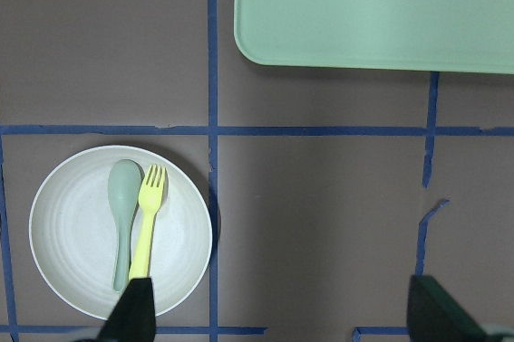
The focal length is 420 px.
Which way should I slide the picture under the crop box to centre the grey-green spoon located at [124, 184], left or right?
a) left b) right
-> b
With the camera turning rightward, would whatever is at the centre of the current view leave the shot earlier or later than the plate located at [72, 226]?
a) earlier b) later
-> b
